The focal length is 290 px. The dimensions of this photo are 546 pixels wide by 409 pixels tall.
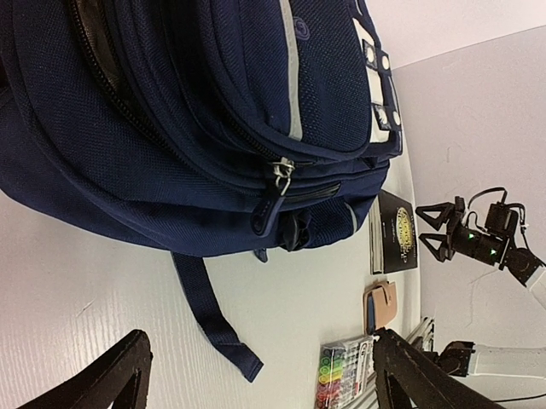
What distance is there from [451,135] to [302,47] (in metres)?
0.749

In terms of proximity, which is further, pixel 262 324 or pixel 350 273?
pixel 350 273

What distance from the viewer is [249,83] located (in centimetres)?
10.4

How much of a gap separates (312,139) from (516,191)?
742 mm

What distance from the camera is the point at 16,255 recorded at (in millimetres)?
133

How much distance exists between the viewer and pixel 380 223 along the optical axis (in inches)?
19.33

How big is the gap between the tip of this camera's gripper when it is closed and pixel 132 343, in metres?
0.046

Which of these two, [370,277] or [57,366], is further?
[370,277]

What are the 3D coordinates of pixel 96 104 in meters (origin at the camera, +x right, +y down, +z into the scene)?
(-0.055, -0.031, 0.080)

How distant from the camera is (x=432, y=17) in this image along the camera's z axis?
0.542 meters

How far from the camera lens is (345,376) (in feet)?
1.136

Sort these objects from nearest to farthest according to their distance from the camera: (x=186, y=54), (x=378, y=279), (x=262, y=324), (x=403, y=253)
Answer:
(x=186, y=54), (x=262, y=324), (x=378, y=279), (x=403, y=253)

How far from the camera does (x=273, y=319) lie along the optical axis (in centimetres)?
28.4

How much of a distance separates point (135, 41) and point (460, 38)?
89.4 cm

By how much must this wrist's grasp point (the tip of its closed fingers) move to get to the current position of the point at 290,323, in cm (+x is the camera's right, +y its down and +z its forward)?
(2.7, 8.6, 20.8)

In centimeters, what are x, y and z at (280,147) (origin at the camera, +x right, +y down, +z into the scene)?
(0.6, -2.0, 11.3)

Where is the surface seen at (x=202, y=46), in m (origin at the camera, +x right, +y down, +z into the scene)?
(-0.020, -0.048, 0.082)

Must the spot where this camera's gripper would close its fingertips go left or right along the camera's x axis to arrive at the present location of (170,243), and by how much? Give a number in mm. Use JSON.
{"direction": "left", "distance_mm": 49}

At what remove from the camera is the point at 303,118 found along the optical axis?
0.129 metres

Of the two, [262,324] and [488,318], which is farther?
[488,318]

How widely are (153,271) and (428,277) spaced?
73.8 cm

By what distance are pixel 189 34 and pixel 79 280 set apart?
168 millimetres

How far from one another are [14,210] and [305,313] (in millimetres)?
306

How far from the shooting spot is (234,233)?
0.157 meters

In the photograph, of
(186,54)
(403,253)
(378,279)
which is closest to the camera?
(186,54)

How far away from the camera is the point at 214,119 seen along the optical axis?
103 mm

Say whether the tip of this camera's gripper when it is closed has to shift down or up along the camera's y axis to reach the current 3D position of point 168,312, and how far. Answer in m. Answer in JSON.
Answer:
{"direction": "down", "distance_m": 0.036}
